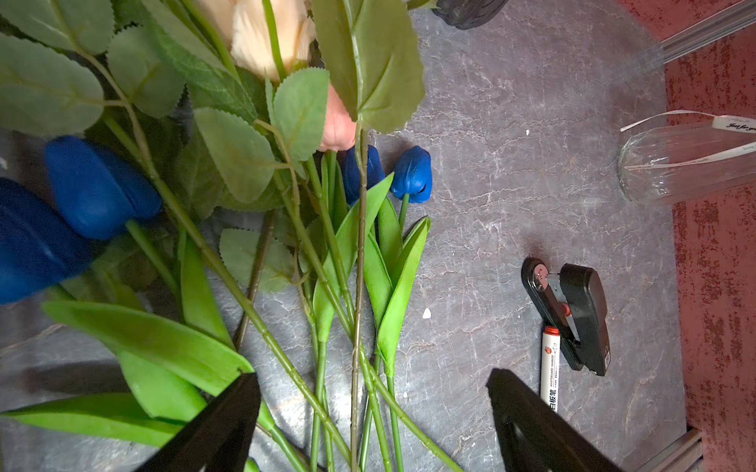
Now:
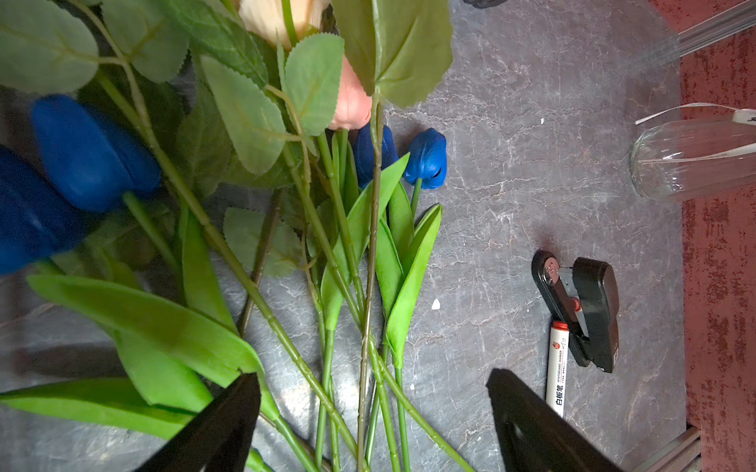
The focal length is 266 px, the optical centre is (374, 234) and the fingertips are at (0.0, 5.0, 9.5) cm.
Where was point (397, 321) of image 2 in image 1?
[387, 332]
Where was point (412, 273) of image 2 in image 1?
[401, 286]
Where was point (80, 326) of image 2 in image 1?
[86, 345]
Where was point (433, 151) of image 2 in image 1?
[418, 168]
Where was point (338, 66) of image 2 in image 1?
[324, 95]
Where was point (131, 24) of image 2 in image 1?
[132, 67]
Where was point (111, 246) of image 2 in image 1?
[115, 269]
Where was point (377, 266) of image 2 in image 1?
[367, 280]
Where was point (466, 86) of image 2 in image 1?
[451, 103]
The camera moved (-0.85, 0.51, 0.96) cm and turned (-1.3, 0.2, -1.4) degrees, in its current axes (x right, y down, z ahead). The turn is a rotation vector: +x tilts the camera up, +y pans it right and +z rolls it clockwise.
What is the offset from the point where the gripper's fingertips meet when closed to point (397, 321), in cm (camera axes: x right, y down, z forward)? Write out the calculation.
Same point in image 1: (387, 332)
Lens distortion: small
With the camera's turn undone = (387, 332) rotated by (1.3, -0.2, 1.4) degrees = (384, 325)
Parallax in x = 384 - 397 = -13 px
Pixels from centre = 384 - 374 = 10 px
Depth = (focal length * move right - pixels from centre * move ahead) / parallax = (266 * (-0.85) - 10 * 0.96) / (-13) = (-226.1 - 9.6) / (-13) = -235.7 / (-13) = 18.1 cm
Right of the camera ≈ 1.5 cm
Down from the camera ≈ 5.6 cm
Offset = (right, down, depth) - fingertips = (1.5, 5.6, 18.1) - (0.0, 5.0, 9.5) = (1.5, 0.6, 8.6) cm
Would closing now pinch that exact spot? no
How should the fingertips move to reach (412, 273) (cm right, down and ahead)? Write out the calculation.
Same point in image 1: (401, 286)
Lens distortion: small
With the camera's turn undone = (401, 286) rotated by (1.3, -0.2, 1.4) degrees = (399, 280)
Parallax in x = 399 - 412 = -13 px
Pixels from centre = 399 - 374 = 25 px
Depth = (focal length * move right - pixels from centre * move ahead) / parallax = (266 * (-0.85) - 25 * 0.96) / (-13) = (-226.1 - 24) / (-13) = -250.1 / (-13) = 19.2 cm
Right of the camera = (x - centre x) * depth / focal length = (412 - 374) * 19.2 / 266 = 2.7 cm
Down from the camera = (y - centre y) * depth / focal length = (273 - 234) * 19.2 / 266 = 2.8 cm
Offset = (right, down, depth) - fingertips = (2.7, 2.8, 19.2) - (0.0, 5.0, 9.5) = (2.7, -2.2, 9.7) cm
Would closing now pinch that exact spot? no
